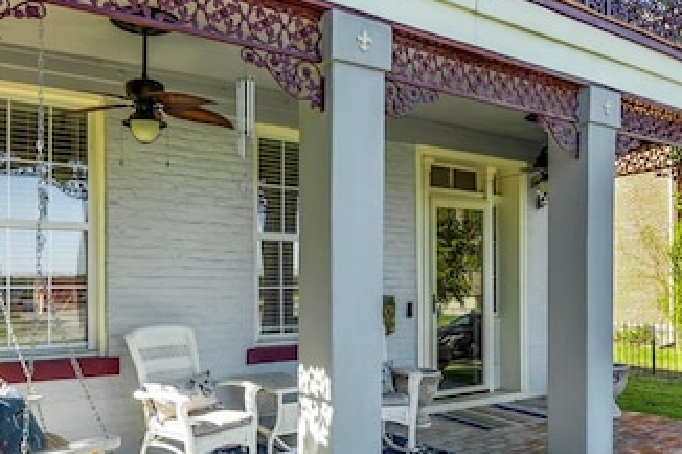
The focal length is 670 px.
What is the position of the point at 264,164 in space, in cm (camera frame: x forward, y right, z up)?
(622, -70, 56)

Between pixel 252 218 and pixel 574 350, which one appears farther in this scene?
pixel 252 218

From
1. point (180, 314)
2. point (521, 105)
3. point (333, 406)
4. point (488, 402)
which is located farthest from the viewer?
point (488, 402)

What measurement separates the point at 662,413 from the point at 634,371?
405 centimetres

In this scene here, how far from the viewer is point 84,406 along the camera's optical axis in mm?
4980

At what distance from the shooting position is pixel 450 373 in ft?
24.9

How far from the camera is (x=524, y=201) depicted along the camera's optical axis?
8.02 metres

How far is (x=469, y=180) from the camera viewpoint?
7.87 metres

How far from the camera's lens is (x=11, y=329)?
15.7 feet

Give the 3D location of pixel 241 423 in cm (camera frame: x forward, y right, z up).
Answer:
(464, -71, -140)

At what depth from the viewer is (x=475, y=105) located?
646 cm

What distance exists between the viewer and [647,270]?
1547 cm

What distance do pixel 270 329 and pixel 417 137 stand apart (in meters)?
2.57

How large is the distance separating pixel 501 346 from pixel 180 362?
13.6 feet

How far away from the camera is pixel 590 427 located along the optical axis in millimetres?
4532

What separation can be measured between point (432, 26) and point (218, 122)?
1.56 metres

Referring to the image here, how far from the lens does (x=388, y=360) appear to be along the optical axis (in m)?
6.79

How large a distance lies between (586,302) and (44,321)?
3964 mm

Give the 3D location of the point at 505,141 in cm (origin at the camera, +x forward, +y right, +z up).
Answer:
(798, 193, 98)

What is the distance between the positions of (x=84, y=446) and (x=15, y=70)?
2.85m

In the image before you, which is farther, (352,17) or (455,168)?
(455,168)

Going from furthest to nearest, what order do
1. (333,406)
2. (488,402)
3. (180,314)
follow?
(488,402) → (180,314) → (333,406)
